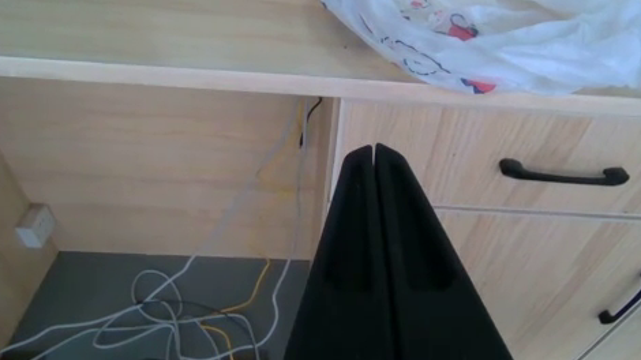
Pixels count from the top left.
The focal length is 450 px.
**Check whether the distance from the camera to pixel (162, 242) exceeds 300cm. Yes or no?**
no

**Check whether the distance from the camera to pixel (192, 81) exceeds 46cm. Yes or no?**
no

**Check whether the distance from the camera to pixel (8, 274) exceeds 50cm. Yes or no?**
yes

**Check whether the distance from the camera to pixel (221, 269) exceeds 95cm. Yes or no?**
yes

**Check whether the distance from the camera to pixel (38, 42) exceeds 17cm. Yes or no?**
yes

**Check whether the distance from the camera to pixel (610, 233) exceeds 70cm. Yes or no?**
no

